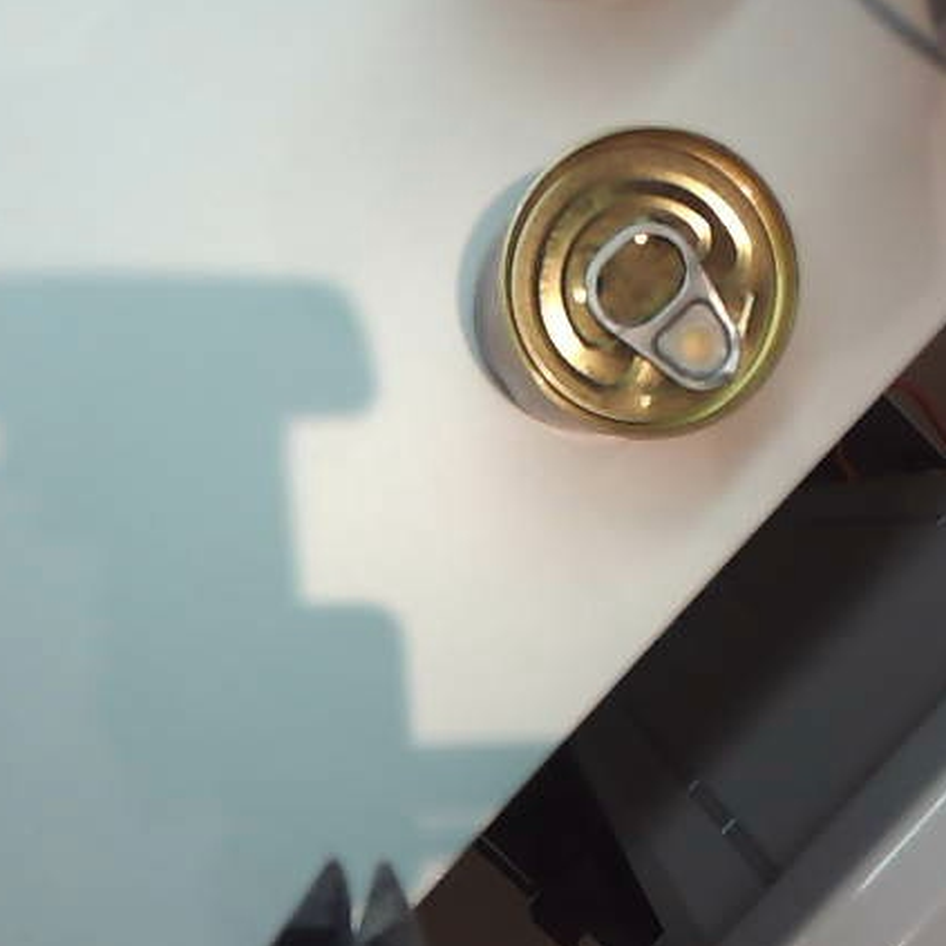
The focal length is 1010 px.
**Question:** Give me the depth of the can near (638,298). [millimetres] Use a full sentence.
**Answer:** The range from the camera to the can near (638,298) is 182 millimetres.

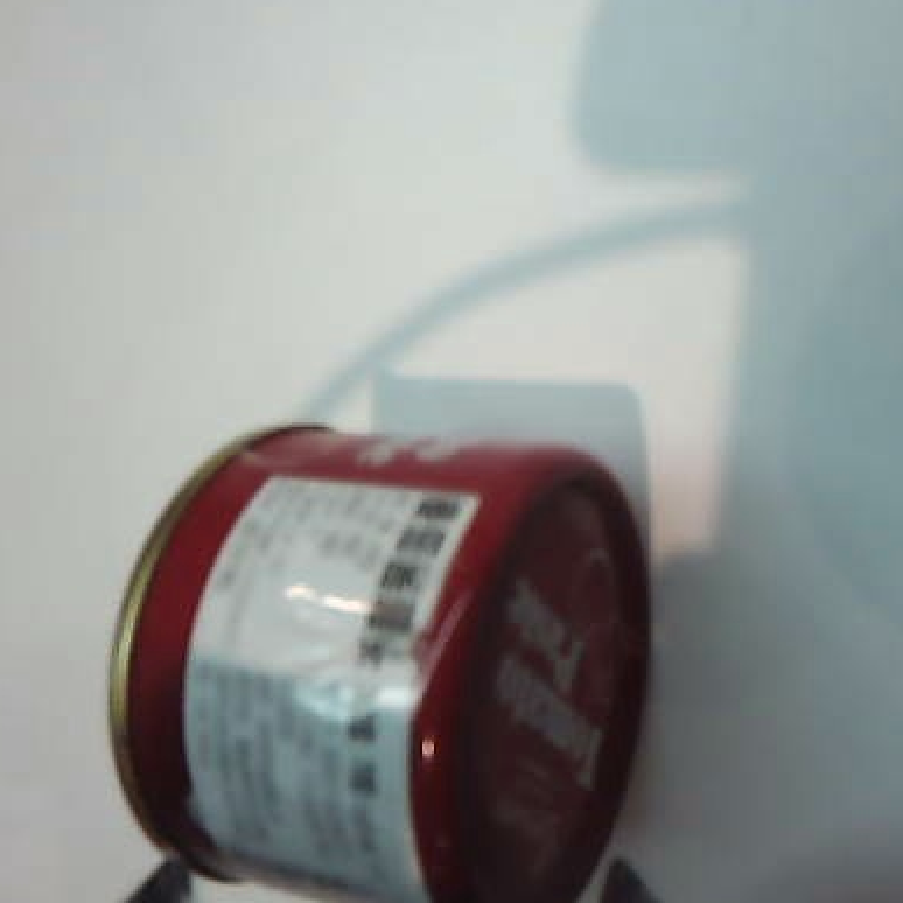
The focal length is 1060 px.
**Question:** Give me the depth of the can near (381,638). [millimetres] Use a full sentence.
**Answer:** The range from the camera to the can near (381,638) is 90 millimetres.

